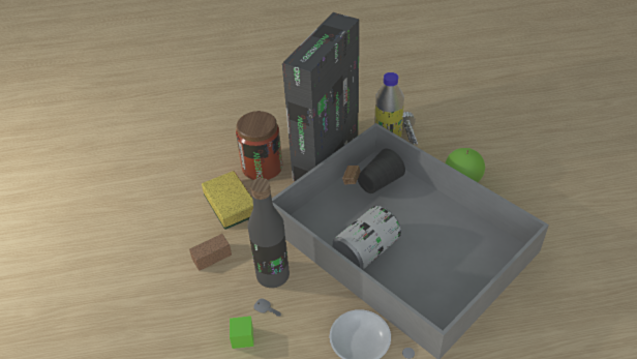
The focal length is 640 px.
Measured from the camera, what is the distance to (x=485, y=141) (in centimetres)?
138.3

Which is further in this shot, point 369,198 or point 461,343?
point 369,198

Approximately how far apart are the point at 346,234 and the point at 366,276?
9.5 centimetres

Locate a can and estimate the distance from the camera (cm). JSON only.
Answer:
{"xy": [368, 236], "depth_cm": 111.8}

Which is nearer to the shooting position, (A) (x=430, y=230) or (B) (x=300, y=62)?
(B) (x=300, y=62)

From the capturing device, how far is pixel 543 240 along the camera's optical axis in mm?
1148

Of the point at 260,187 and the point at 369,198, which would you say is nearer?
the point at 260,187

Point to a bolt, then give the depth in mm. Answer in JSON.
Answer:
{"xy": [408, 125], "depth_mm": 1388}

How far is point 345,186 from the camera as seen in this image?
51.16 inches

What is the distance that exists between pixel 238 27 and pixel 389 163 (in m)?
0.707

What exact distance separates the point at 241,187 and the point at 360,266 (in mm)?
302

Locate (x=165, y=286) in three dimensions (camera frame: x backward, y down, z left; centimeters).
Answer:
(-114.9, 18.9, 27.1)

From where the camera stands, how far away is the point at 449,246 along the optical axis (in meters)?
1.184

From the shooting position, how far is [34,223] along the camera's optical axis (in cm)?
126.3

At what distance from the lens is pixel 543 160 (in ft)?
4.380

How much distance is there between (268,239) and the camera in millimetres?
1042

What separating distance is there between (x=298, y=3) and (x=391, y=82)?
2.128ft

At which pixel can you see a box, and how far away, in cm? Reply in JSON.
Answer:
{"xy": [210, 251], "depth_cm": 115.8}

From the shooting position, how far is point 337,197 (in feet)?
4.201

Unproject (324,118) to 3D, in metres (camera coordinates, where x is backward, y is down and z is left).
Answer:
(-1.210, -0.115, -0.011)
